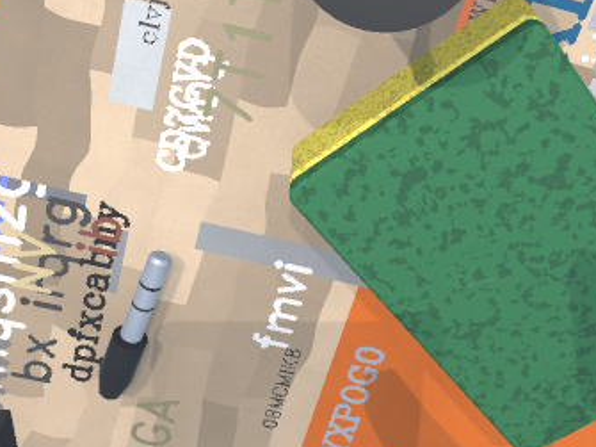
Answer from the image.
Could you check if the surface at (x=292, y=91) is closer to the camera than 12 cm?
no

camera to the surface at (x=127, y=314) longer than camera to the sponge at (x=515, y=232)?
yes

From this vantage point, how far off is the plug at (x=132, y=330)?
23.4 cm

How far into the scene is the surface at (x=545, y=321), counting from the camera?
20.7 cm

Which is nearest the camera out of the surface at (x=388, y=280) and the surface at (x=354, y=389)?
the surface at (x=388, y=280)

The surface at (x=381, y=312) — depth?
23.9 cm

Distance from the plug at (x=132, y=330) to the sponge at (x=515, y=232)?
10.9 cm

